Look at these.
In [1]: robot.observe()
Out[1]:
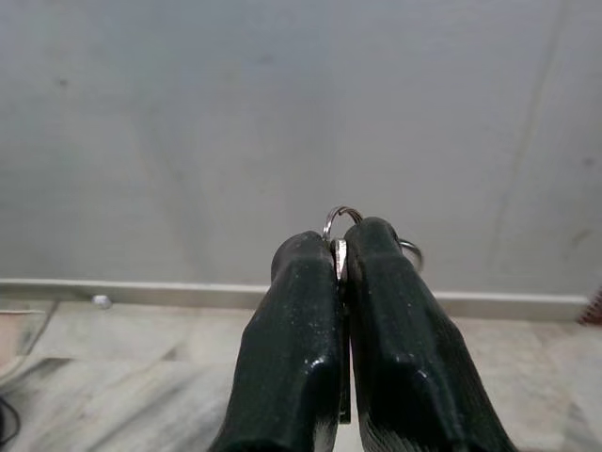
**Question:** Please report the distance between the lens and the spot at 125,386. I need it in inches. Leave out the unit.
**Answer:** 34.5

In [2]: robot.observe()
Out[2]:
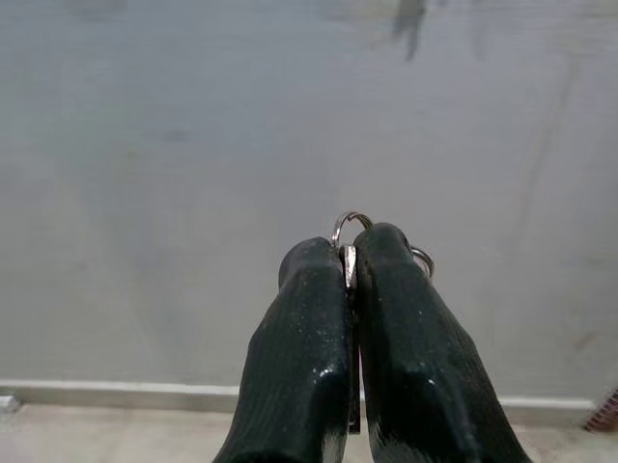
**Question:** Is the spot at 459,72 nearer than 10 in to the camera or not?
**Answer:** no

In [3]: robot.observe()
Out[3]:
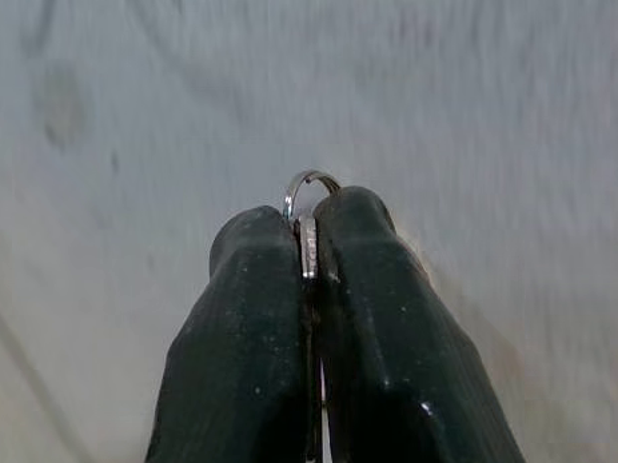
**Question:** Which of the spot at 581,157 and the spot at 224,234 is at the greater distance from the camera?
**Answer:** spot at 224,234

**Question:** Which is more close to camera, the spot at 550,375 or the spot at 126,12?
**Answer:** spot at 550,375

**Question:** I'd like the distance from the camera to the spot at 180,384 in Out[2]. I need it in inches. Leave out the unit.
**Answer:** 33.1

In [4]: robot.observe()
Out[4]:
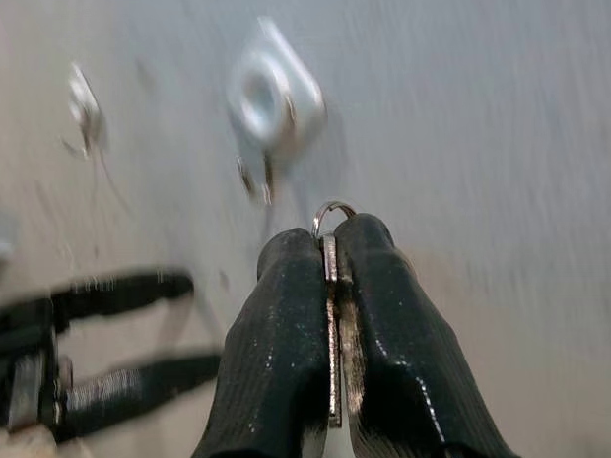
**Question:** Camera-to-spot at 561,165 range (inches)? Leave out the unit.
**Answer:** 3.4

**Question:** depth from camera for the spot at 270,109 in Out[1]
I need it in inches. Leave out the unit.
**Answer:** 29.6

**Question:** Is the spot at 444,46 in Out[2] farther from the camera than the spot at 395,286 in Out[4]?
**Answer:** yes

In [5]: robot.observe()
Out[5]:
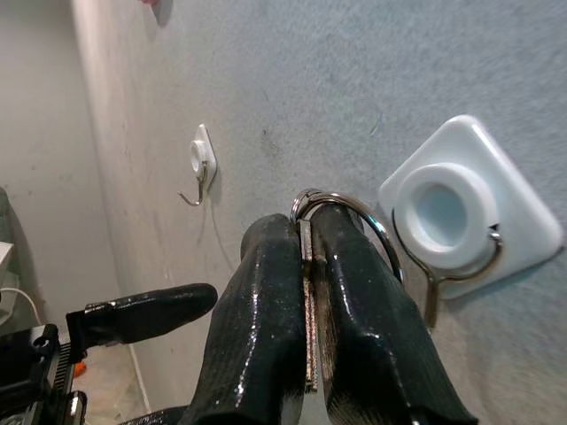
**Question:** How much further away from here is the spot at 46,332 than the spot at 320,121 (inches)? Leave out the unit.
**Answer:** 0.9

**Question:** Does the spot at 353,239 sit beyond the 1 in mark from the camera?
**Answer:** yes

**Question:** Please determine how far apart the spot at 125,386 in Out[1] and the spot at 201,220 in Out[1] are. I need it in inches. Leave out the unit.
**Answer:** 16.7

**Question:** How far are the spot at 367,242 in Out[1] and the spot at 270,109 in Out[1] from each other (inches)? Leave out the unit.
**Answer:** 27.9

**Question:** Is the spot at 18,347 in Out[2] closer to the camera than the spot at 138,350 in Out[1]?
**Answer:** yes

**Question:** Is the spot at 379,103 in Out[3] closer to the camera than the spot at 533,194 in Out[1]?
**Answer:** yes

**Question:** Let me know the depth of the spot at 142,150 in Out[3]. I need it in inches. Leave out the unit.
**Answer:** 5.4

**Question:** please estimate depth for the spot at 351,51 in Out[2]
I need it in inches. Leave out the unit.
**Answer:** 18.4

